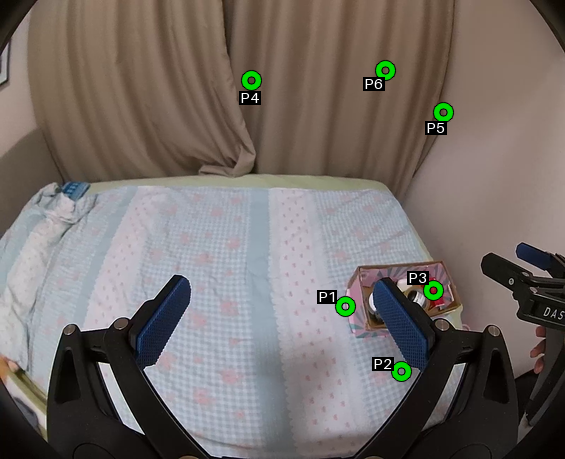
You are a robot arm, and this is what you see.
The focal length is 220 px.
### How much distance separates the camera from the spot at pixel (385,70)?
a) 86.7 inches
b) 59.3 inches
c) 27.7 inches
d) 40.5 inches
c

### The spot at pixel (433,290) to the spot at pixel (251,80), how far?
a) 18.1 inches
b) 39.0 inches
b

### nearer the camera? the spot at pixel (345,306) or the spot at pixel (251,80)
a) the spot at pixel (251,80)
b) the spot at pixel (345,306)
b

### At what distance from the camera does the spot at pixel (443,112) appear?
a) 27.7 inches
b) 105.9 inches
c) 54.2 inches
a

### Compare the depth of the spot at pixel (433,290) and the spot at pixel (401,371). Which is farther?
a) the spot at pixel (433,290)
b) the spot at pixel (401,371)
a

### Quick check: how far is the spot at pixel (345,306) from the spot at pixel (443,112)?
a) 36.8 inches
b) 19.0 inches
a

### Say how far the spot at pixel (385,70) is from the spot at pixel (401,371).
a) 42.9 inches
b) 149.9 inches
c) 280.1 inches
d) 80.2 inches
a

